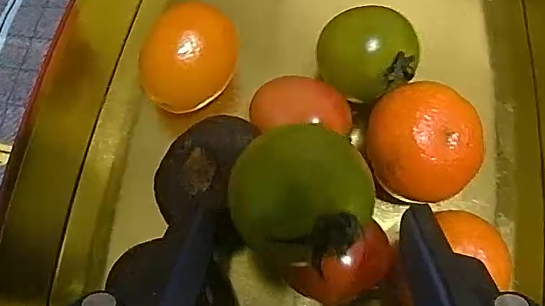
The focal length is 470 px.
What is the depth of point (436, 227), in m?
0.099
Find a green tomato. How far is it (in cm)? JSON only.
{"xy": [366, 46], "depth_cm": 15.7}
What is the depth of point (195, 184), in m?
0.136
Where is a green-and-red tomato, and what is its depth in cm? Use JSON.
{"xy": [345, 275], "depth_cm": 12.8}
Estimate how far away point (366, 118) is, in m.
0.178
